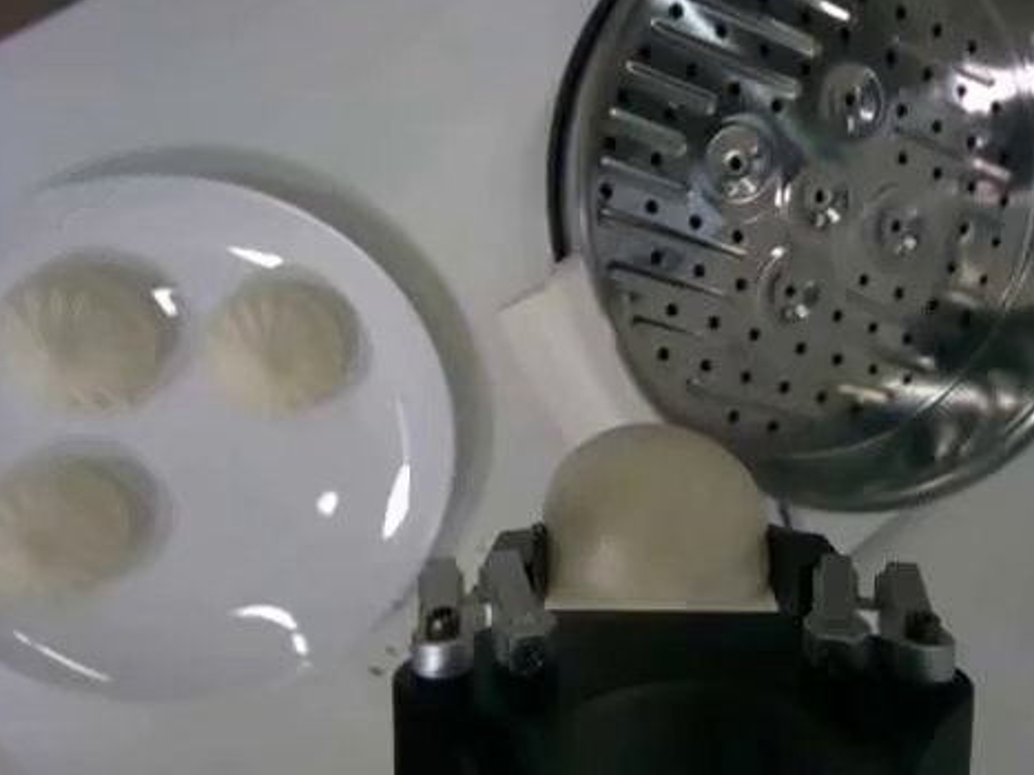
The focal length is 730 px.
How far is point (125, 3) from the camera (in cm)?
41.4
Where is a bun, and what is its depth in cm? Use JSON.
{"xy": [654, 514], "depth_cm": 21.5}
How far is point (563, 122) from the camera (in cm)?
33.1
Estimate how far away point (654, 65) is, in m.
0.35
